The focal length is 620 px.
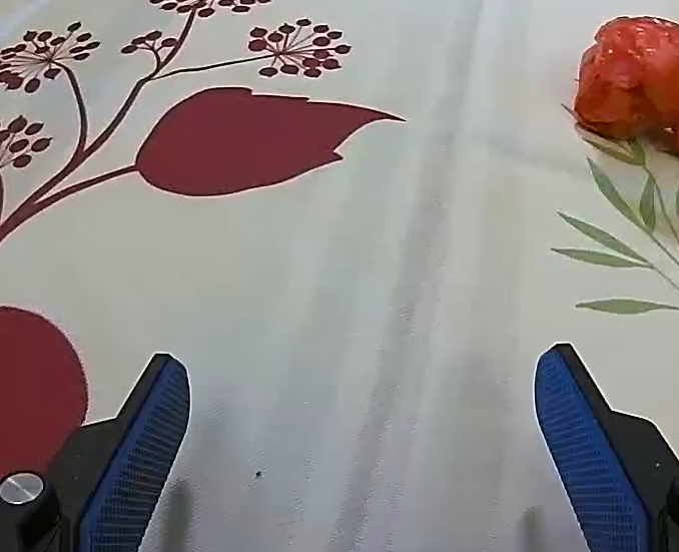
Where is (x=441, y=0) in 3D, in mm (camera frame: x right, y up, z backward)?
(46, 124, -257)

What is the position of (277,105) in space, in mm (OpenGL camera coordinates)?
(-21, 58, -204)

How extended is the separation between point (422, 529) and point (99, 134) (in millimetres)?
157

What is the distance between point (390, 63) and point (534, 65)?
0.194ft

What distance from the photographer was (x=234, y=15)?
24.1cm

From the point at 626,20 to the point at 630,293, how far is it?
92 millimetres

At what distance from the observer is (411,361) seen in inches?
5.77

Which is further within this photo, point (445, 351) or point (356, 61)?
point (356, 61)

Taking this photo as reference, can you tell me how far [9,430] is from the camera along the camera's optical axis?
0.129 m

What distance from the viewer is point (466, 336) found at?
0.151 m

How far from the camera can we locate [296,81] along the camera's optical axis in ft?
0.698

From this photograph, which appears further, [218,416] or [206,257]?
[206,257]

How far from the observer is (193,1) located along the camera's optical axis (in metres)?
0.249

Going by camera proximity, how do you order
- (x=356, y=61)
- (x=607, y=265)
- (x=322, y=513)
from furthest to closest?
(x=356, y=61), (x=607, y=265), (x=322, y=513)

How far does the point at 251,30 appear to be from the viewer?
0.770ft

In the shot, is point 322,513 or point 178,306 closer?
point 322,513

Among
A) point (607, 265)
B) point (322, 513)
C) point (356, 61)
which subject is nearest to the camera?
point (322, 513)

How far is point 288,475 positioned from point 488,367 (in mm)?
54

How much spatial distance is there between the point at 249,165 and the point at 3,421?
0.104m

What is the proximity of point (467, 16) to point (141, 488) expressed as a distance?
23.1 centimetres

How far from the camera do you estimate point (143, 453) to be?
0.312ft

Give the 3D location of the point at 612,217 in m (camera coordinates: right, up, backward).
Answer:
(0.084, 0.017, -0.177)

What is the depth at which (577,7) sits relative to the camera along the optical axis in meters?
0.262
